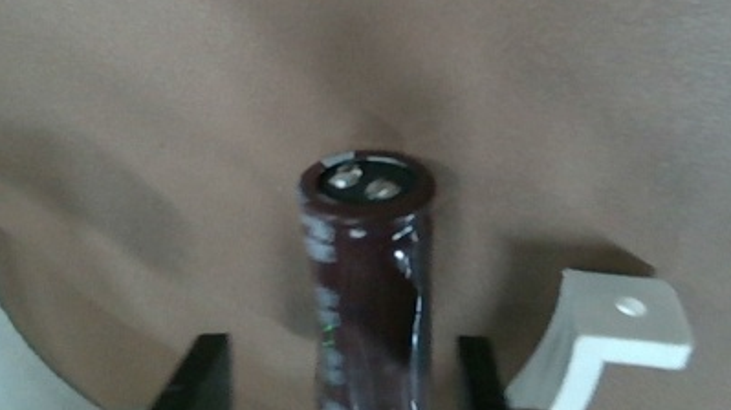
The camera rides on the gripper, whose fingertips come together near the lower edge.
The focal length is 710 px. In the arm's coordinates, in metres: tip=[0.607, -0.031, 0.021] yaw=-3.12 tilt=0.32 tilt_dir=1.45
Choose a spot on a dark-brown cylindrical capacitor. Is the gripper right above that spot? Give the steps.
Dark-brown cylindrical capacitor: at (365, 202)
Spot straight below the gripper: (340, 396)
Offset right in the picture: about 0.007 m
Offset up in the picture: about 0.049 m
Picture right, in the arm's axes = (cos(yaw), sin(yaw)) = (cos(-3.12), sin(-3.12)) = (-1.000, -0.022)
Picture up, in the arm's axes = (-sin(yaw), cos(yaw)) = (0.022, -1.000)
Move = offset right * picture right + offset up * picture up = 0.007 * (-1.000, -0.022) + 0.049 * (0.022, -1.000) = (-0.006, -0.049) m
Target = tip + move = (0.607, -0.031) + (-0.006, -0.049) = (0.601, -0.080) m
Distance to move = sqrt((-0.006)^2 + (-0.049)^2) = 0.049 m
Lined up (within 0.02 m)? 0.049 >= 0.02, so no
